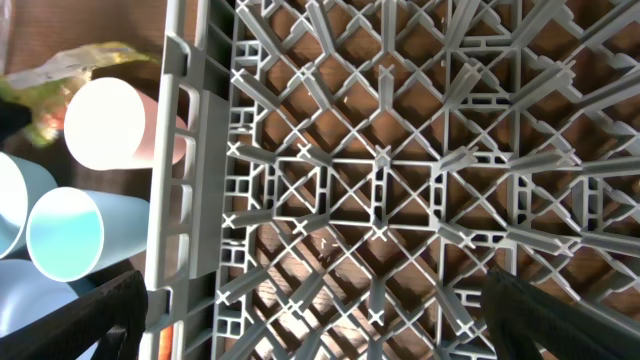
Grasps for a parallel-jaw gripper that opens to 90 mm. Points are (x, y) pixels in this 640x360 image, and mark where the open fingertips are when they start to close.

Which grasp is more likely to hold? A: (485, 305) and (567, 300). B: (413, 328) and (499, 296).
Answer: B

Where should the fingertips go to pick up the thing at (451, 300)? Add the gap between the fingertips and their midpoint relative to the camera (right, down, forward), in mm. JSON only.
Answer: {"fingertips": [[429, 276], [471, 346]], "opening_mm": 53, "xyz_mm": [92, 91, 223]}

